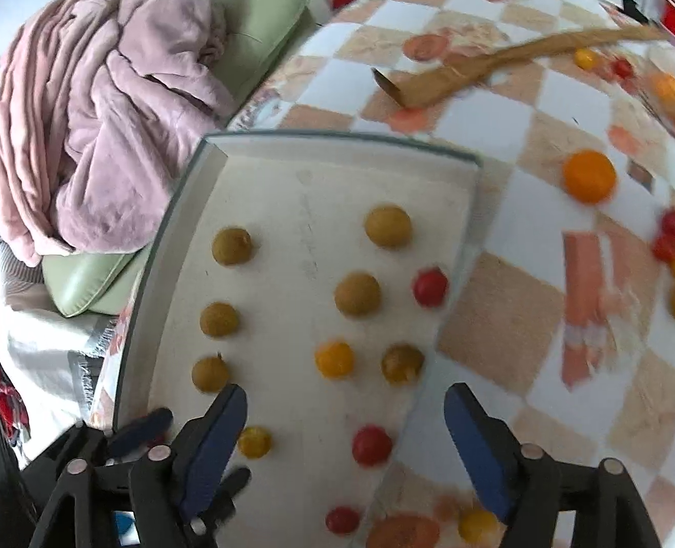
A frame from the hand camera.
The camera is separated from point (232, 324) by 19.5 centimeters.
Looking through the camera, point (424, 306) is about 17.1 centimeters away.
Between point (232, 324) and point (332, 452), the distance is 10.3 centimeters.
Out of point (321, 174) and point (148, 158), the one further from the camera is point (148, 158).
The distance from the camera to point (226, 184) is 24.7 centimeters.
